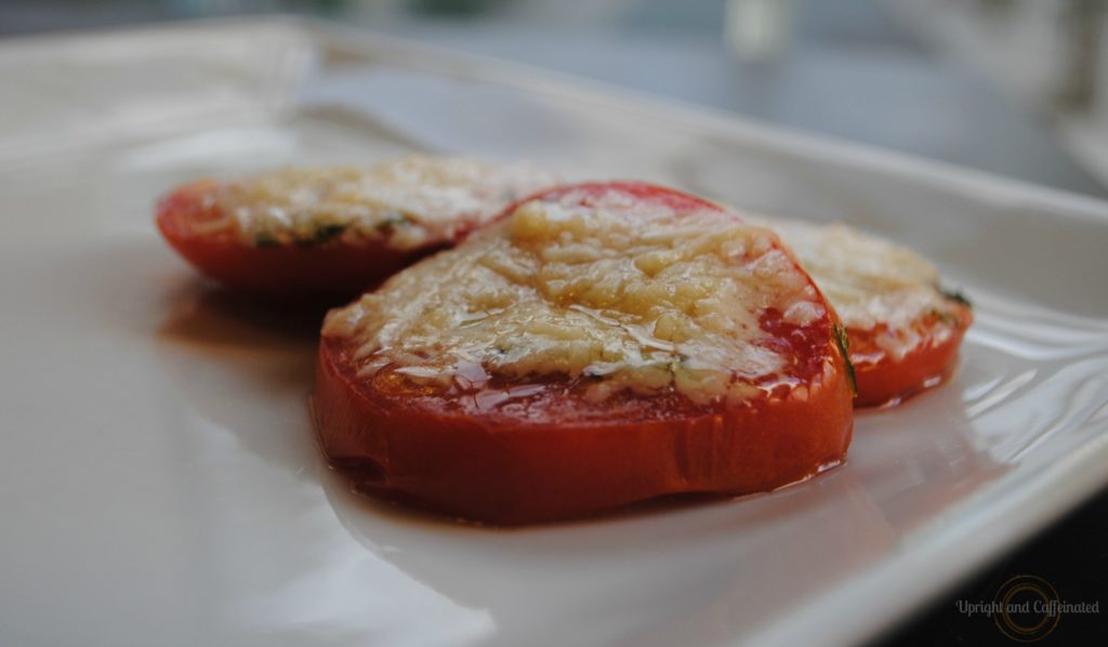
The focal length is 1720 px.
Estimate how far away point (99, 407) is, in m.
0.265
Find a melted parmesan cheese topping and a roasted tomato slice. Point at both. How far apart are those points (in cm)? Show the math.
Melted parmesan cheese topping: at (590, 302), depth ≈ 24.0 cm
Roasted tomato slice: at (587, 364), depth ≈ 22.8 cm
Offset across the image ≈ 0.8 cm
Depth offset = 24.0 - 22.8 = 1.2 cm
Total distance = √(offset across the image² + depth offset²) = √(0.8² + 1.2²) = 1.4 cm
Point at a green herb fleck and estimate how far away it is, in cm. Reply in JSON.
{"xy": [845, 355], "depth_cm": 23.9}
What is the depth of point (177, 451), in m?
0.251
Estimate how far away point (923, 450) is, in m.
0.244
